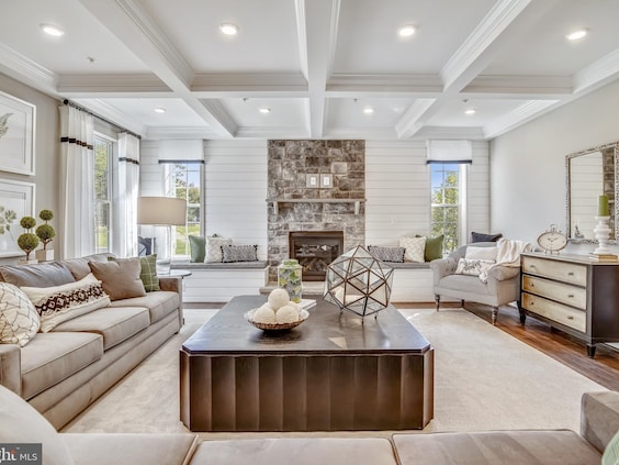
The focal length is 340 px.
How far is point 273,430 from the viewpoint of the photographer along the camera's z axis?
182 cm

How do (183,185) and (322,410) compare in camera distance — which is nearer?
(322,410)

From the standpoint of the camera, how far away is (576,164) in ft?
12.3

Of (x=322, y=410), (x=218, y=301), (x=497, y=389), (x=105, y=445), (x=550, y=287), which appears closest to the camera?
(x=105, y=445)

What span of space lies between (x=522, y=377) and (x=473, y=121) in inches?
156

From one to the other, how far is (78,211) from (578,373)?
518cm

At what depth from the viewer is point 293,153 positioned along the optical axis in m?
5.72

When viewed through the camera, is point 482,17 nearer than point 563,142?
Yes

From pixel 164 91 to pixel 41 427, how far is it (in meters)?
3.55

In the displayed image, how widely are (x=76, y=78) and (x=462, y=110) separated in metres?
4.67

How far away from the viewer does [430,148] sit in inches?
223

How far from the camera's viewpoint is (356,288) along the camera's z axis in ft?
7.46

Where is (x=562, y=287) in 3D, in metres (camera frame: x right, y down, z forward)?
(2.53, 0.55, 3.33)

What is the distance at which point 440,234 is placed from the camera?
580 centimetres

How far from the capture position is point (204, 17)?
255cm

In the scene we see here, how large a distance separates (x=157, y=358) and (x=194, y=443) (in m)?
2.12

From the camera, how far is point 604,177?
3.37 metres

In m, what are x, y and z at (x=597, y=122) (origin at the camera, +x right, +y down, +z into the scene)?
(3.02, -1.15, 3.49)

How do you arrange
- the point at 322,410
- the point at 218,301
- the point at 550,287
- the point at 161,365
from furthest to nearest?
1. the point at 218,301
2. the point at 550,287
3. the point at 161,365
4. the point at 322,410

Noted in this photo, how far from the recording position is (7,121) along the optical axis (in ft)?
10.5

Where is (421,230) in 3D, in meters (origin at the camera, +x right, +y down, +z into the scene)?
(1.93, -0.04, 5.75)

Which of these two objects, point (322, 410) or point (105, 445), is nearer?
point (105, 445)

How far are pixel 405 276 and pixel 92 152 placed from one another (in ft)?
15.1
